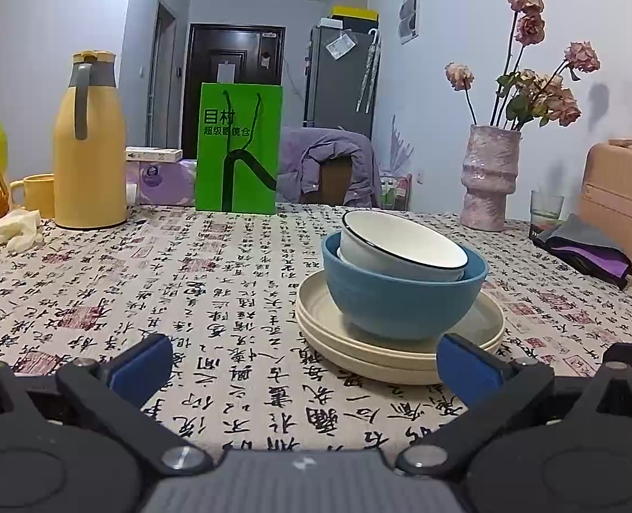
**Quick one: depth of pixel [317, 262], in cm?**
Maybe 59.8 cm.

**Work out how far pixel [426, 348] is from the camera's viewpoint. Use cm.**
Approximately 33.8 cm.

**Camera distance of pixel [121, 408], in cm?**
Close to 7.2 cm.

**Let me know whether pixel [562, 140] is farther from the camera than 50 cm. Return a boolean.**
True

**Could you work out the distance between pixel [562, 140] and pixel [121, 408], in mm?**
My estimate is 1308 mm.

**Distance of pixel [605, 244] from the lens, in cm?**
I'd say 62.6 cm.

